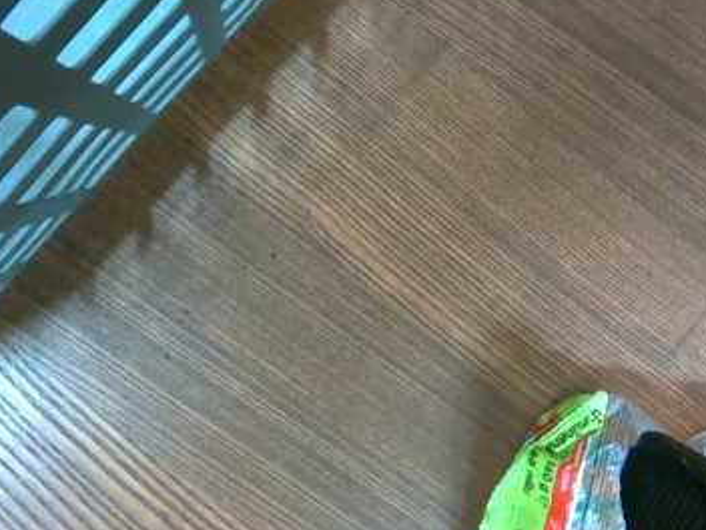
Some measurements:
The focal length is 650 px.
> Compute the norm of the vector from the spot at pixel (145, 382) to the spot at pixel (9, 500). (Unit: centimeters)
~8.2 cm
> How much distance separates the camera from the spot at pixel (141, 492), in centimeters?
~28.7 cm
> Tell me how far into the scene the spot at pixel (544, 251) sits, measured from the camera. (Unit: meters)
~0.293 m
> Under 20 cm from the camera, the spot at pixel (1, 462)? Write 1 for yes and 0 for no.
0
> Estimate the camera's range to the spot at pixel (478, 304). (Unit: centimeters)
~29.2 cm
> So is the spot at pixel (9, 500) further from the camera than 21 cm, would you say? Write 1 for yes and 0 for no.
1
